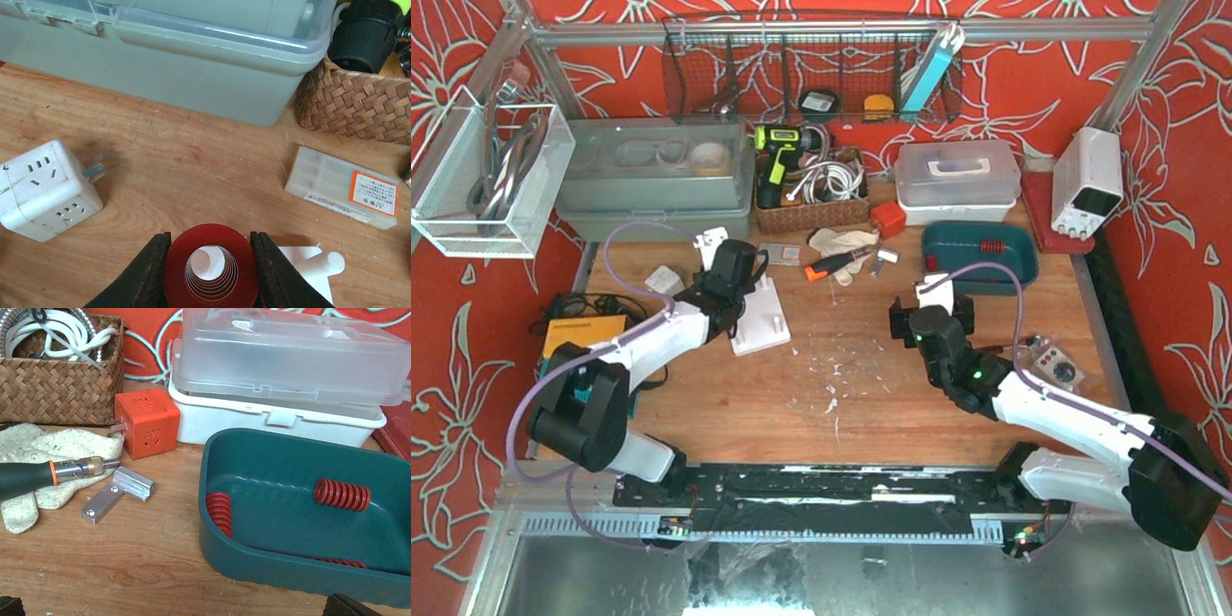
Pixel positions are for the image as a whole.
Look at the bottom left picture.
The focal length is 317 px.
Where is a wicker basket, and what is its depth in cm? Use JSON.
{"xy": [11, 377], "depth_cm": 35.1}
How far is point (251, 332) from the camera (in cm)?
33.4
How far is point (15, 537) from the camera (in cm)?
29.5
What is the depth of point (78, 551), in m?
0.293
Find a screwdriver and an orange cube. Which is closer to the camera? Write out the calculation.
Screwdriver: pixel (3, 480), depth ≈ 29.5 cm
Orange cube: pixel (146, 422), depth ≈ 34.8 cm
Comparison: 29.5 < 34.8
Answer: screwdriver
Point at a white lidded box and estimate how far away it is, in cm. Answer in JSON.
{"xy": [294, 373], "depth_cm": 34.2}
